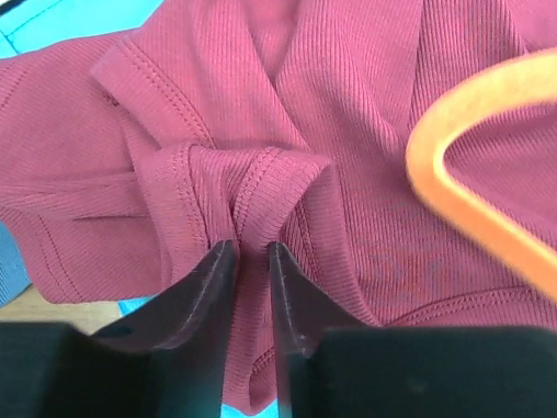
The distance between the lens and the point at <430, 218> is 6.5 inches.
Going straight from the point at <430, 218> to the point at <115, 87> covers 5.0 inches.
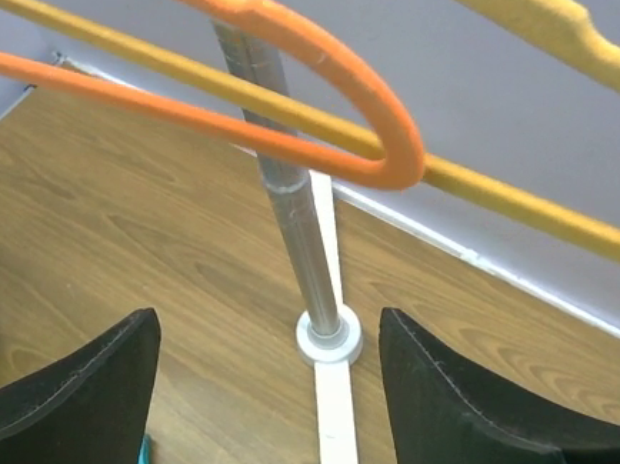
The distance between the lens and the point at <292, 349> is 20.0 inches.
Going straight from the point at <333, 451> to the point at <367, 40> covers 12.5 inches.
